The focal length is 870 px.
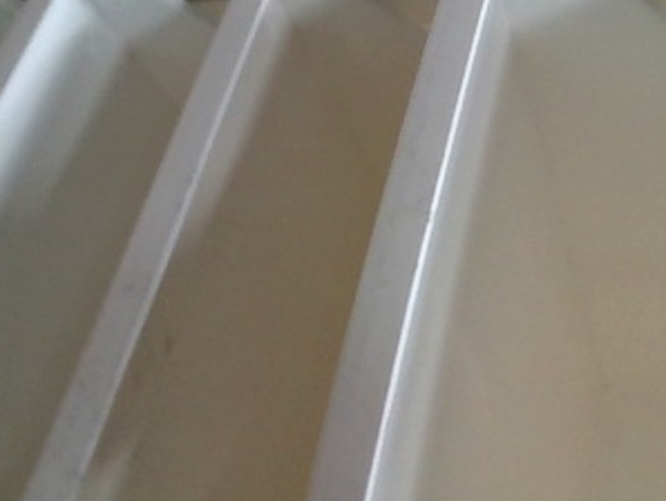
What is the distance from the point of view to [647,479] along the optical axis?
7.66 inches

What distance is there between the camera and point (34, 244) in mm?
244

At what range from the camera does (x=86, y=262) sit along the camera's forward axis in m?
0.247

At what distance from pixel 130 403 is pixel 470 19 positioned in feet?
0.377

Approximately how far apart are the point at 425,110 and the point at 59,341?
4.76 inches

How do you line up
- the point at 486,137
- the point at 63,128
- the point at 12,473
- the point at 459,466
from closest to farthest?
1. the point at 459,466
2. the point at 486,137
3. the point at 12,473
4. the point at 63,128

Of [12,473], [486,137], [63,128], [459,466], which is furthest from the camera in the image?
[63,128]

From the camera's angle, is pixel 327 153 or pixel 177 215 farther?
pixel 327 153

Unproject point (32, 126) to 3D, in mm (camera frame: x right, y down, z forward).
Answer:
(-86, -36, 250)

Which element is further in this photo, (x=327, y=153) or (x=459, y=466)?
(x=327, y=153)

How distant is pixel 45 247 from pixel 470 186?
122 millimetres

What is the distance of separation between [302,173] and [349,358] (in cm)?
7.6

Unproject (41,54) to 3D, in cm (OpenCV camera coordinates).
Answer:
(-8.4, -5.7, 25.3)

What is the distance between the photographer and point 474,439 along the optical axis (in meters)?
0.185

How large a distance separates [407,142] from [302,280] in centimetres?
5.0

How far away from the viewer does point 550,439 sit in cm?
19.5

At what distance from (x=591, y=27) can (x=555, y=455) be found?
0.103 meters

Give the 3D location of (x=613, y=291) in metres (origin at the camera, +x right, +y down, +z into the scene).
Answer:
(0.067, 0.010, 0.204)

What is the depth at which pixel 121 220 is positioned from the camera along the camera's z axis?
0.831 feet

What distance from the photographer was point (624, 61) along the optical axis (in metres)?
0.209

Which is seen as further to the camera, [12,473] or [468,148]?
[12,473]

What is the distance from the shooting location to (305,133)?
0.757 ft

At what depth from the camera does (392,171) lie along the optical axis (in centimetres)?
18.2
